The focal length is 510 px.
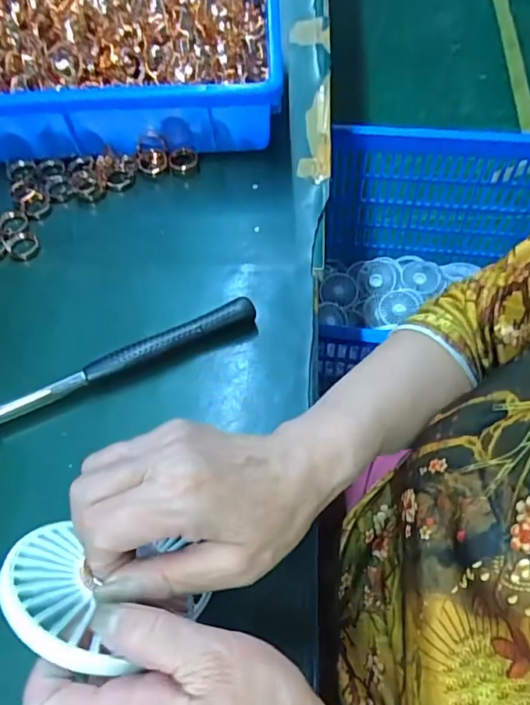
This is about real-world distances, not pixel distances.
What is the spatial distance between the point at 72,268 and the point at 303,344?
20.7cm

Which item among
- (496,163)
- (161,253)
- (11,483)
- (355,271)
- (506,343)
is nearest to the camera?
(506,343)

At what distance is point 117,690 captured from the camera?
0.171m

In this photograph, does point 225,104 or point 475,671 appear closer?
point 475,671

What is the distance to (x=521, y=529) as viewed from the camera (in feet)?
0.653

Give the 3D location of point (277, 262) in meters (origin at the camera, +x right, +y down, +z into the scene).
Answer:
(0.010, -0.065, 0.441)

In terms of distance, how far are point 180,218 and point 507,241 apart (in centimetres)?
92.9

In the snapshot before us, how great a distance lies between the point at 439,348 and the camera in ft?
1.081

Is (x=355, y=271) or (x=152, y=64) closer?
(x=152, y=64)

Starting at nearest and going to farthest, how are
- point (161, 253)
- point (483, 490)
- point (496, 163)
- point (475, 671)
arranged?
point (475, 671)
point (483, 490)
point (161, 253)
point (496, 163)

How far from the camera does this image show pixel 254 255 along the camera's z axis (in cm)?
44.2

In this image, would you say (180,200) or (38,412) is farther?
(180,200)

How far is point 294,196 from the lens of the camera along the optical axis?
0.484 meters

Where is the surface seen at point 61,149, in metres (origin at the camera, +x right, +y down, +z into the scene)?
(-0.182, -0.170, 0.502)

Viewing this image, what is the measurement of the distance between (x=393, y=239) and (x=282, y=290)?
2.848 ft

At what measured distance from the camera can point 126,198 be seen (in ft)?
1.615

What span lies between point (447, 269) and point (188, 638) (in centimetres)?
118.0

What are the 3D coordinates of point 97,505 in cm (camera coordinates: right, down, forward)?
(-7.0, 6.6, 20.3)

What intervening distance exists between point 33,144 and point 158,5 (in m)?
0.184

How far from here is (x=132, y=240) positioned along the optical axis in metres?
0.471

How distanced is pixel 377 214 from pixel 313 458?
102.2 cm

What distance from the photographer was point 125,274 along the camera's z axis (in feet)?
1.464

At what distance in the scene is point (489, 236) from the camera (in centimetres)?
118.6
